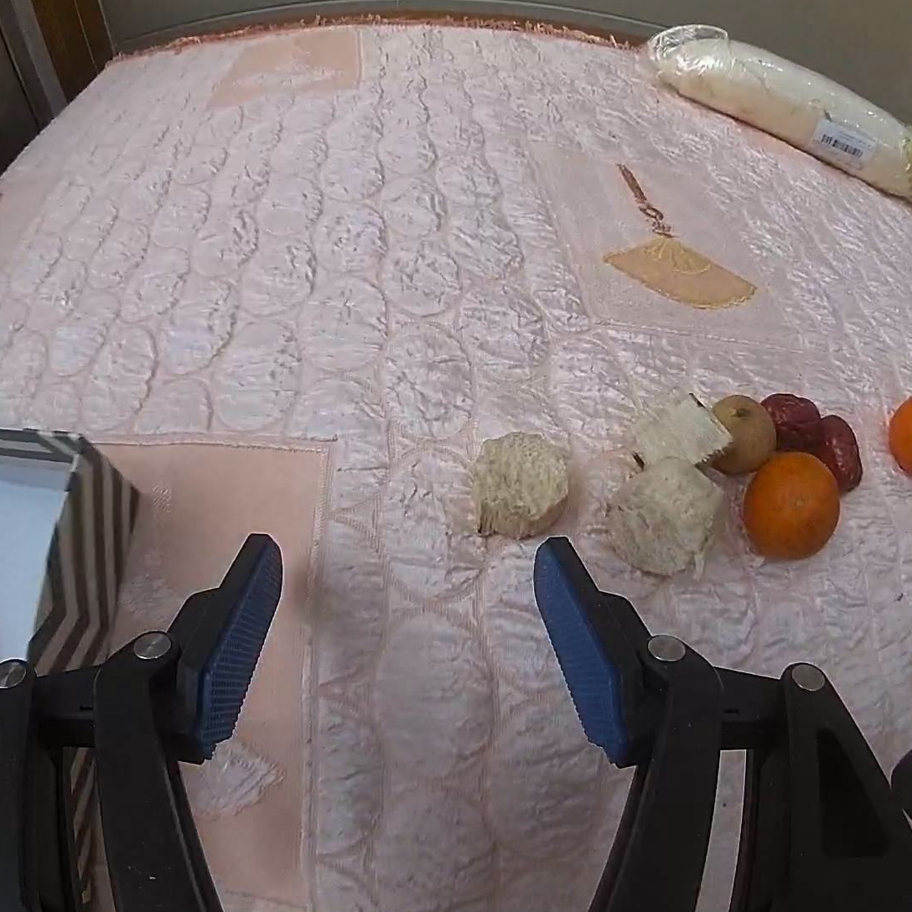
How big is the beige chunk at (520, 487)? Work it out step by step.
Actual size ≈ 2.8 cm
Endpoints: (520, 432), (520, 537)
Apparent size = 537 − 432 = 105 px
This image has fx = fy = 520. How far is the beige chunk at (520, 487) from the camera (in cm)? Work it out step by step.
Distance = focal length × actual size ÷ apparent size = 520 × 2.8 ÷ 105 = 13.9 cm
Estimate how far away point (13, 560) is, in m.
0.129
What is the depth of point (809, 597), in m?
0.123
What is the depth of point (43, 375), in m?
0.168
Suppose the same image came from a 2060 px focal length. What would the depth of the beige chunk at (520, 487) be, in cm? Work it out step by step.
Distance = focal length × actual size ÷ apparent size = 2060 × 2.8 ÷ 105 = 54.9 cm
